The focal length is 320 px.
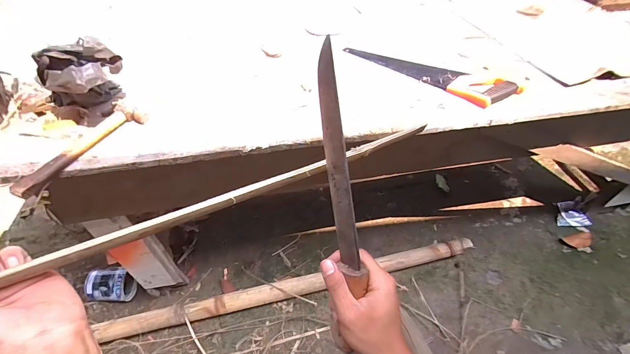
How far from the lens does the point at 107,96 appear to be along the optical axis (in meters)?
0.688

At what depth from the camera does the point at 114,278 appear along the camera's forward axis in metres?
1.099

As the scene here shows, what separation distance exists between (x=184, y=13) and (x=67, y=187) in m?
0.712

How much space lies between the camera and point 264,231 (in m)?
1.313

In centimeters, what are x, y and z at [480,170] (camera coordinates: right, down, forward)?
(74.5, -3.1, 142.3)

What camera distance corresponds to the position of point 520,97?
2.267 feet

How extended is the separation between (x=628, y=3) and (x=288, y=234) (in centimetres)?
143.1

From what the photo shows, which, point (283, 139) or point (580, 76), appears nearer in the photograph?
point (283, 139)

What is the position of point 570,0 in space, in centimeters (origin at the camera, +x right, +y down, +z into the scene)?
(80.4, -55.6, 99.0)

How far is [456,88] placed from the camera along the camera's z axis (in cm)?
70.2

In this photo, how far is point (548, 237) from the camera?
127.7cm

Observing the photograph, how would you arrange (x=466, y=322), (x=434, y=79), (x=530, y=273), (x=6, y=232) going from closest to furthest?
(x=434, y=79), (x=466, y=322), (x=530, y=273), (x=6, y=232)

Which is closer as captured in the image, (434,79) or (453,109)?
(453,109)

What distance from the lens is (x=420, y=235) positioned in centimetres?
129.8

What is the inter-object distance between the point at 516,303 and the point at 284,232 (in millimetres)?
886

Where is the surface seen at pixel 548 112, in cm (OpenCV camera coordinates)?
(48.9, -13.5, 66.1)

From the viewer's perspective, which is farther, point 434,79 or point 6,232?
point 6,232

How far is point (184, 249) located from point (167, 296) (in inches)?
6.68

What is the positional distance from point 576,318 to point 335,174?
124.8 centimetres

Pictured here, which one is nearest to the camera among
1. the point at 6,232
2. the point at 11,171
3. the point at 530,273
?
the point at 11,171

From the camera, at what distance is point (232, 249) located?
1.259m

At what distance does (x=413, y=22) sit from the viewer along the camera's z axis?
100.6 cm

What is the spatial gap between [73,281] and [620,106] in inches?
69.71
